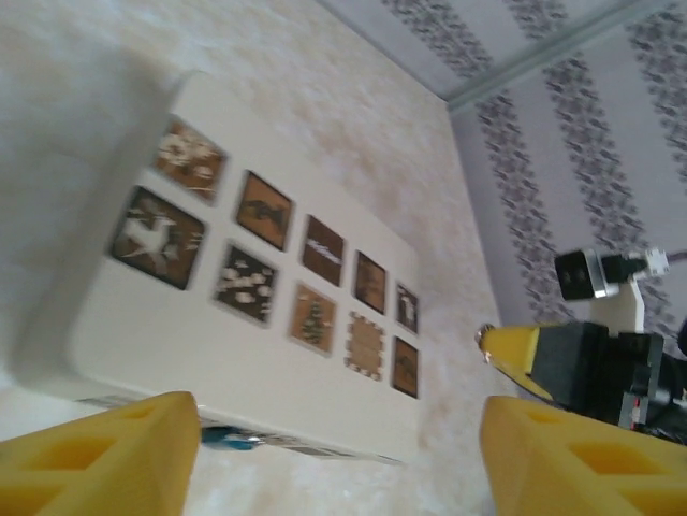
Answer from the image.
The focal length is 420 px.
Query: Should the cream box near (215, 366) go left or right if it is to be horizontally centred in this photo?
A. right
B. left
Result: A
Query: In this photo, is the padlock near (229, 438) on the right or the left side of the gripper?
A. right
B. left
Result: B
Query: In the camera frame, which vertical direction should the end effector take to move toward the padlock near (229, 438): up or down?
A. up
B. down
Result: B
